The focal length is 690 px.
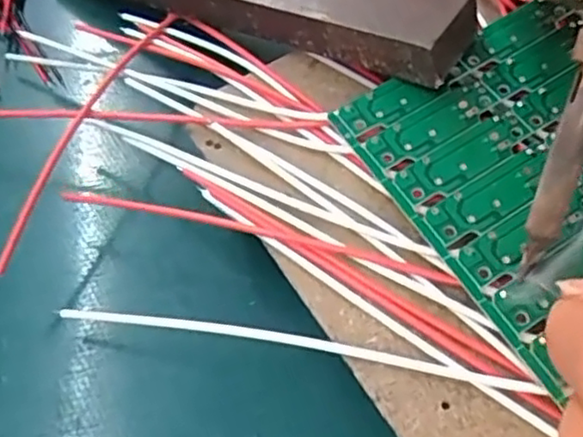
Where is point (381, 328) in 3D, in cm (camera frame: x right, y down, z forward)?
(2.4, 2.8, 18.3)

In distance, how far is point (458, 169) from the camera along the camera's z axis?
189 mm

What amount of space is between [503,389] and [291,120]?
9.9 cm

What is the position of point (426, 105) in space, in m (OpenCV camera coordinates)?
(0.041, -0.034, 0.200)

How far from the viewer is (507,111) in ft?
0.64

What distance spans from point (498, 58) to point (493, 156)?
37 millimetres

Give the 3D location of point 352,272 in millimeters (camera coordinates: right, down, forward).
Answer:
(17, 14, 190)

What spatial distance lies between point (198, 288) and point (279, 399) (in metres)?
0.04

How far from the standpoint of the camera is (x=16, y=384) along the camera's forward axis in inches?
8.25

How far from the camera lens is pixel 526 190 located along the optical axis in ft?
0.60

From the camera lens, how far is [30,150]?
0.25 m

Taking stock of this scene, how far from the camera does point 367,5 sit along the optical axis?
204 millimetres

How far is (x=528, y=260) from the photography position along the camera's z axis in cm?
17.0

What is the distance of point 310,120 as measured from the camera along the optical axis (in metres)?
0.21

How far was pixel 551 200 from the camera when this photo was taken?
16.2cm
